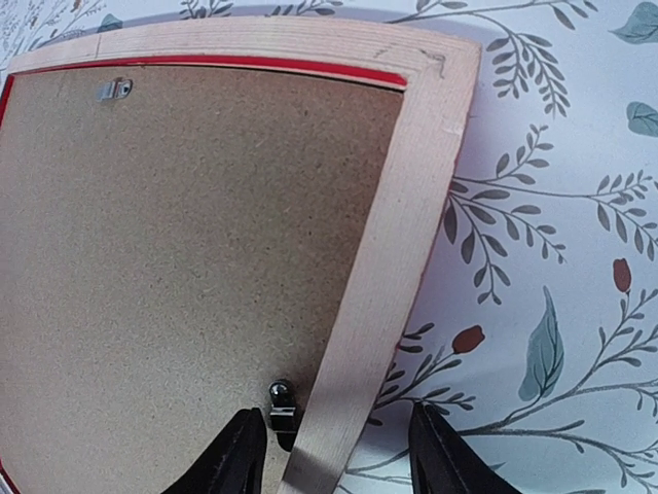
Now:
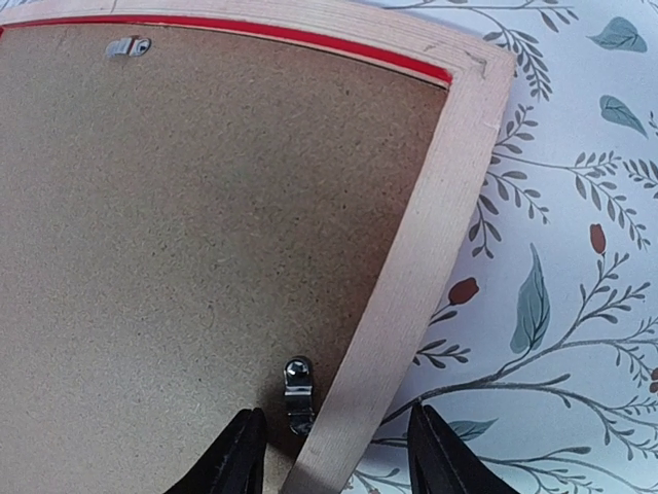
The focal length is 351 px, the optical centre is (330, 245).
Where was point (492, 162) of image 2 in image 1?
[500, 196]
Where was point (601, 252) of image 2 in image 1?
[626, 290]
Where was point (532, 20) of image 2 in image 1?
[543, 18]
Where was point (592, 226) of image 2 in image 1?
[616, 262]
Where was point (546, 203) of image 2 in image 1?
[562, 239]
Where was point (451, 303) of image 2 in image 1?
[455, 351]
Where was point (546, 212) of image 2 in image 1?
[562, 250]
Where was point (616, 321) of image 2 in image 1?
[639, 364]
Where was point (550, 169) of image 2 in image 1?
[568, 199]
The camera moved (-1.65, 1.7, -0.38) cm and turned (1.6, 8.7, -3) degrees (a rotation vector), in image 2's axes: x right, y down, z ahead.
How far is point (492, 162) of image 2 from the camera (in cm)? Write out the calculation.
Match in image 1: (500, 196)
Lens distortion: too large to triangulate
Depth: about 9.9 cm
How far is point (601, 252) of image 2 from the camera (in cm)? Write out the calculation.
Match in image 1: (626, 290)
Lens distortion: too large to triangulate
Depth: about 9.1 cm
